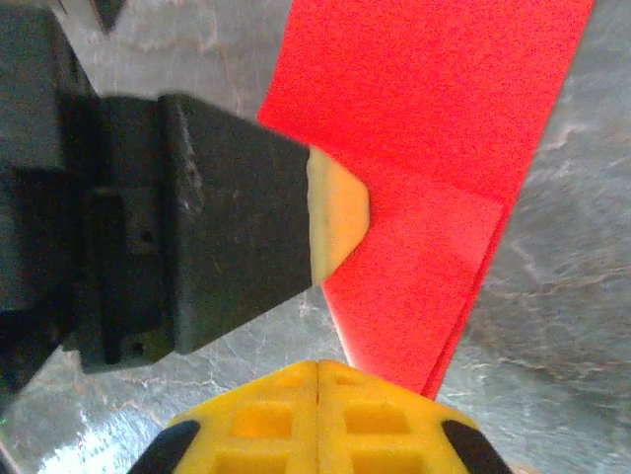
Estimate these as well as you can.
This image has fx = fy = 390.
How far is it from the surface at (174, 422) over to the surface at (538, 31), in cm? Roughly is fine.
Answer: 13 cm
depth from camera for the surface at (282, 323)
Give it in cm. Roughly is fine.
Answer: 15 cm
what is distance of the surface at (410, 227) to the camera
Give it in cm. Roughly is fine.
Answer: 12 cm
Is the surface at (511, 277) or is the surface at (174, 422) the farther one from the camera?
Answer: the surface at (511, 277)
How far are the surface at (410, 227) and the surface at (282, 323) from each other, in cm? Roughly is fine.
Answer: 6 cm
